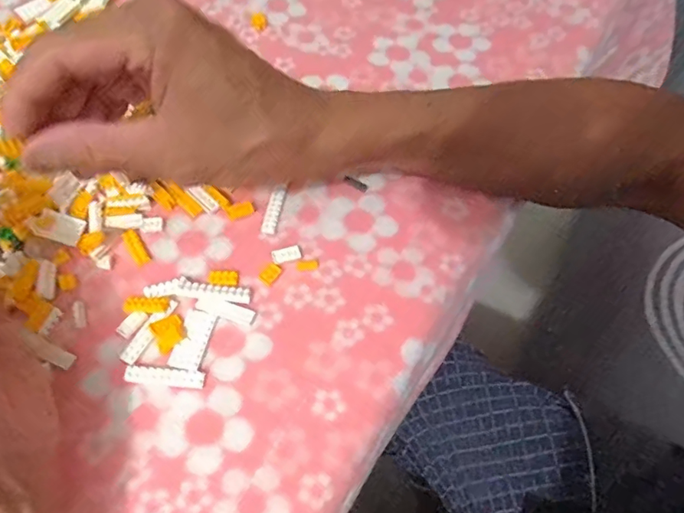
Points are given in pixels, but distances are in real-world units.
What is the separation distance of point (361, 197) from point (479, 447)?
29.9cm

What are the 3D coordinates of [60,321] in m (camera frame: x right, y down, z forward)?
(-0.150, 0.035, 0.269)

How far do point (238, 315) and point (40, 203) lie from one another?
0.449 ft

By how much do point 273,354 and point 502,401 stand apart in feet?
0.992

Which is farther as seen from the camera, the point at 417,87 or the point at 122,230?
the point at 417,87

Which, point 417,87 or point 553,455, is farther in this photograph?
point 553,455

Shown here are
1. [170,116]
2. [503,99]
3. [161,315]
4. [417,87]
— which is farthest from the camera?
[417,87]

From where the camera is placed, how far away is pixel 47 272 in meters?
0.280

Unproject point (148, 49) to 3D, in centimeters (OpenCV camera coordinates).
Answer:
(-7.6, -8.2, 19.8)

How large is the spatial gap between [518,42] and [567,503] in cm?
38.9

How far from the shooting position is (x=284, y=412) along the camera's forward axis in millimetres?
255

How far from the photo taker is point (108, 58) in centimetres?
20.0

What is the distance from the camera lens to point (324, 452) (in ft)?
0.810

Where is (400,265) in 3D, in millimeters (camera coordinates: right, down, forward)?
(35, 5, 299)

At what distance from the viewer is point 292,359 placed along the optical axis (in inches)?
10.56

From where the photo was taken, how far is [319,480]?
0.793ft

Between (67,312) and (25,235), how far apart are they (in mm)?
55

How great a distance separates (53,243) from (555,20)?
0.408 m

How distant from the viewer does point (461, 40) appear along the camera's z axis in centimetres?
39.7

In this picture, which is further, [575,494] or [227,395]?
[575,494]

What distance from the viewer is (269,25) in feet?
1.278

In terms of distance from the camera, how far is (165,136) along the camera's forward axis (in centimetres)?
21.6

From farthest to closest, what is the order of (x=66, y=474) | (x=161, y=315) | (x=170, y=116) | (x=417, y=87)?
(x=417, y=87) > (x=161, y=315) > (x=66, y=474) > (x=170, y=116)
